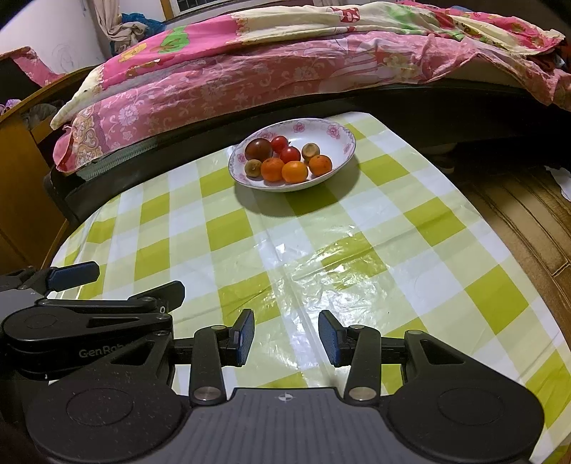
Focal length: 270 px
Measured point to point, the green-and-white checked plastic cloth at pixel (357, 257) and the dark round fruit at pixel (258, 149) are two hundred sixteen millimetres apart.
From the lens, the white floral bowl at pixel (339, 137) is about three hundred seventy millimetres away.
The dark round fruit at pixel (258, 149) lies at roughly three hundred sixty-four millimetres from the camera.
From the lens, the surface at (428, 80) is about four hundred six millimetres away.
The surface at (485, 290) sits two hundred three millimetres from the camera.
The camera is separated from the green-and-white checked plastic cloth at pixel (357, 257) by two hundred sixty-four millimetres.
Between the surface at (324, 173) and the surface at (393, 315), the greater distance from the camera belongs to the surface at (324, 173).
